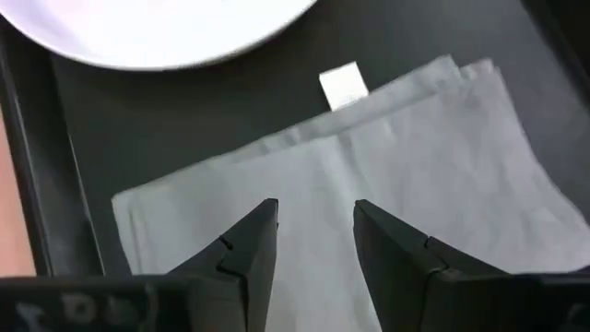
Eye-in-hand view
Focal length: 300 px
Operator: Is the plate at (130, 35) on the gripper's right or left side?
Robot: Left.
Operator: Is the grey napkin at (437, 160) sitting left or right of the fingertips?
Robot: Right.
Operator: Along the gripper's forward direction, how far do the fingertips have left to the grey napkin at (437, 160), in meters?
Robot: 0.074 metres.
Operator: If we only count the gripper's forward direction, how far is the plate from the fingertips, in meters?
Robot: 0.120 metres.
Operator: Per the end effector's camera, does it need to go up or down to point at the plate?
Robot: Up.
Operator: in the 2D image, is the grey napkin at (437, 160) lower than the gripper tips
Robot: No.
